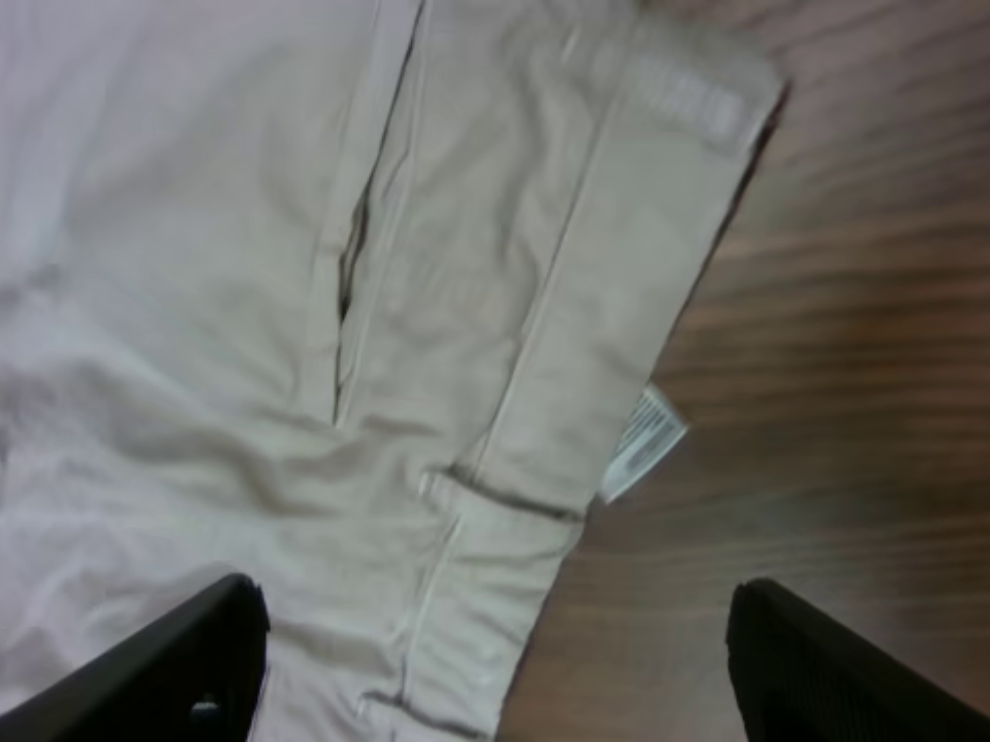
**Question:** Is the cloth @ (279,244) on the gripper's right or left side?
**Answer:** Left.

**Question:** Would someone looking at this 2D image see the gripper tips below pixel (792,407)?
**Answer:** Yes.

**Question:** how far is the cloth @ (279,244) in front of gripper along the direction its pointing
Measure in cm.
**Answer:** 17.2cm.

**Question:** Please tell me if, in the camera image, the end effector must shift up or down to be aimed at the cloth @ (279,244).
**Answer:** Up.

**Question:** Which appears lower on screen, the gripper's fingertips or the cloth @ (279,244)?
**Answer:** The gripper's fingertips.

